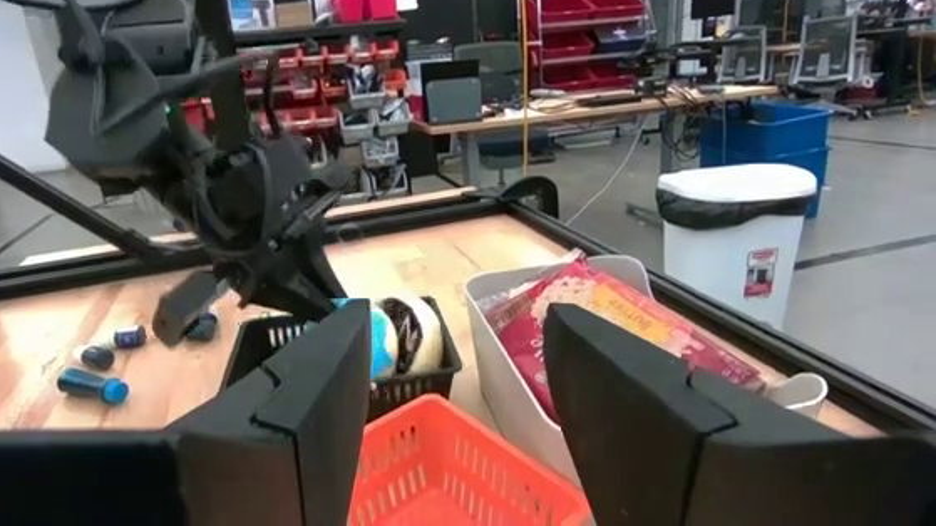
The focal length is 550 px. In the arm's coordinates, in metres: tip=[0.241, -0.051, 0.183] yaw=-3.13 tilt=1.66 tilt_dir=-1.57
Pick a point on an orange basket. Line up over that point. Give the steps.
Orange basket: at (446, 476)
Going straight down, the gripper lands: below the image
Offset right in the image ≈ -0.003 m
Offset up in the image ≈ 0.148 m
Image right, in the arm's axes = (cos(yaw), sin(yaw)) = (cos(-3.13), sin(-3.13)) = (-1.000, -0.012)
Image up, in the arm's axes = (-sin(yaw), cos(yaw)) = (0.012, -1.000)
Move = offset right × image right + offset up × image up = -0.003 × (-1.000, -0.012) + 0.148 × (0.012, -1.000) = (0.005, -0.148) m
Goal = tip + move = (0.241, -0.051) + (0.005, -0.148) = (0.246, -0.199) m
Length of the move = √(0.005² + (-0.148)²) = 0.148 m
Lined up before the move (within 0.02 m)? 0.148 ≥ 0.02, so no
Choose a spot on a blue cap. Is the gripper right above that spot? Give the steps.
Blue cap: at (116, 389)
Going straight down, the gripper lands: below the image
Offset right in the image ≈ -0.250 m
Offset up in the image ≈ 0.269 m
Image right, in the arm's axes = (cos(yaw), sin(yaw)) = (cos(-3.13), sin(-3.13)) = (-1.000, -0.012)
Image up, in the arm's axes = (-sin(yaw), cos(yaw)) = (0.012, -1.000)
Move = offset right × image right + offset up × image up = -0.250 × (-1.000, -0.012) + 0.269 × (0.012, -1.000) = (0.253, -0.266) m
Goal = tip + move = (0.241, -0.051) + (0.253, -0.266) = (0.494, -0.317) m
Length of the move = √(0.253² + (-0.266)²) = 0.367 m
Lined up (within 0.02 m)? 0.367 ≥ 0.02, so no
